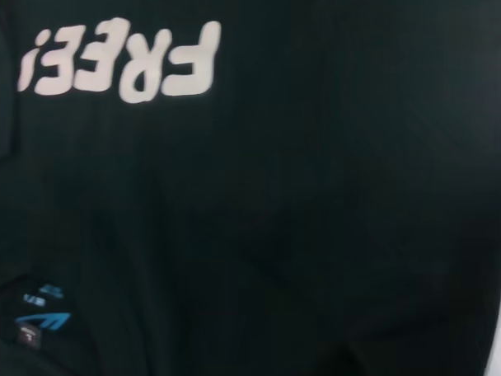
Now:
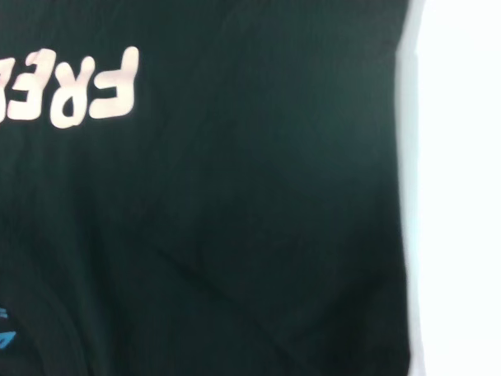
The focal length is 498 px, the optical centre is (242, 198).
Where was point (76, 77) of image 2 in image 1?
[150, 50]
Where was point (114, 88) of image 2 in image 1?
[190, 65]
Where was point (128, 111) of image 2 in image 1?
[205, 90]
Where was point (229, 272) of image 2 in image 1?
[310, 276]
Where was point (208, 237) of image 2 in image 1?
[287, 234]
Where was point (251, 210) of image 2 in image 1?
[340, 210]
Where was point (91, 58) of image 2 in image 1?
[167, 30]
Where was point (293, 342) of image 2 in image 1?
[382, 363]
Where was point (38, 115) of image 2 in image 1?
[107, 88]
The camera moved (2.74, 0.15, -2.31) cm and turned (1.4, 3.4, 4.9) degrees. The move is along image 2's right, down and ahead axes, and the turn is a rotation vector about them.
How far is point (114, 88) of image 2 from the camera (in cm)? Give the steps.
Same point in image 1: (190, 65)
Lens distortion: small
Corrected for the turn = (190, 65) rotated by (-1.4, -3.4, -4.9) degrees = (150, 83)
Parallax in x = 150 - 114 = 36 px
Pixels from centre = 150 - 242 = -92 px
Depth = (focal length * move right - pixels from centre * move ahead) / parallax = (498 * 2.74 - (-92) * (-2.31)) / 36 = (1364.52 - 212.52) / 36 = 1152 / 36 = 32.0 cm
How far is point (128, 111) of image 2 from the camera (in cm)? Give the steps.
Same point in image 1: (205, 90)
Lens distortion: small
Corrected for the turn = (205, 90) rotated by (-1.4, -3.4, -4.9) degrees = (167, 107)
Parallax in x = 167 - 128 = 39 px
Pixels from centre = 167 - 242 = -75 px
Depth = (focal length * move right - pixels from centre * move ahead) / parallax = (498 * 2.74 - (-75) * (-2.31)) / 39 = (1364.52 - 173.25) / 39 = 1191.27 / 39 = 30.5 cm
